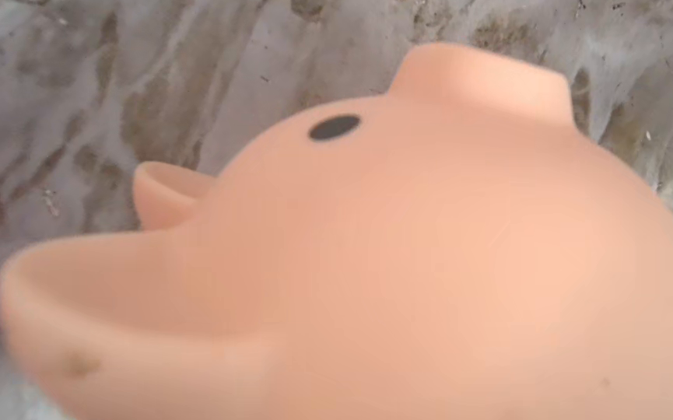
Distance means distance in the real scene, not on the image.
The distance separating the point at column 1, row 222 and the point at column 334, row 0 is roughly 94 millimetres.
The camera is separated from the point at column 534, row 237 by 64 millimetres.
The range from the camera to the point at column 486, row 244 is 64 millimetres.
From where the picture was taken, the point at column 75, row 12 is about 136 millimetres away.
Along the camera's viewing axis, the point at column 1, row 222 is 139 millimetres out.
